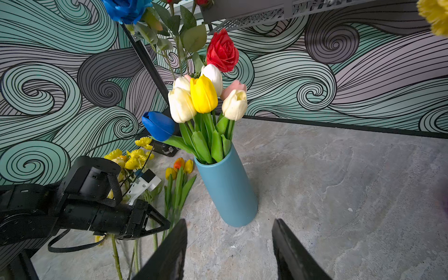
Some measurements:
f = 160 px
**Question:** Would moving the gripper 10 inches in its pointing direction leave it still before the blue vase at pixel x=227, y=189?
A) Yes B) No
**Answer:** B

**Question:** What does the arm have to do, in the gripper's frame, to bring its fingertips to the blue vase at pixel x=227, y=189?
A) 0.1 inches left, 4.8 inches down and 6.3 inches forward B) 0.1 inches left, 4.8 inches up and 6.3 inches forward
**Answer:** A

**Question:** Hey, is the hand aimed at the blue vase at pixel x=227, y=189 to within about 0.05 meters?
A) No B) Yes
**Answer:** A

